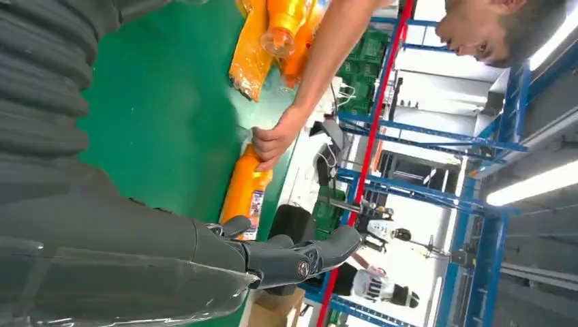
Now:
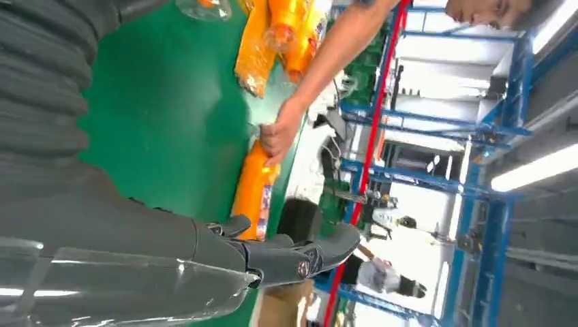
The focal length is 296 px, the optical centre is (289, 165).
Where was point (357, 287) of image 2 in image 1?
[350, 298]
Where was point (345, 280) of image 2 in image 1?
[337, 291]
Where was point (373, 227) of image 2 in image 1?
[367, 238]
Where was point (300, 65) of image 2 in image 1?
[297, 70]
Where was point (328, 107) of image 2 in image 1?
[325, 115]
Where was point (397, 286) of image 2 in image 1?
[391, 295]
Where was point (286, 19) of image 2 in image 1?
[284, 22]
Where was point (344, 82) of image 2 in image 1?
[342, 90]
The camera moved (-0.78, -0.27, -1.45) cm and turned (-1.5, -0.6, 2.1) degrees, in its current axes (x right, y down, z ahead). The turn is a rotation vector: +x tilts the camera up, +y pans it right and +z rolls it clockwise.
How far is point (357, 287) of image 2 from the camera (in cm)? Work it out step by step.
Match in image 1: (350, 298)
Lens distortion: small
Corrected for the turn = (350, 298) rotated by (1.5, 0.6, -2.1) degrees = (357, 287)
Parallax in x = 357 − 357 = 0 px, too small to triangulate
Estimated depth ≈ 256.7 cm
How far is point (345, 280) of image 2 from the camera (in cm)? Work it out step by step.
Match in image 1: (337, 291)
Lens distortion: small
Corrected for the turn = (337, 291) rotated by (1.5, 0.6, -2.1) degrees = (344, 280)
Parallax in x = 344 − 345 = -1 px, too small to triangulate
Estimated depth ≈ 257.6 cm
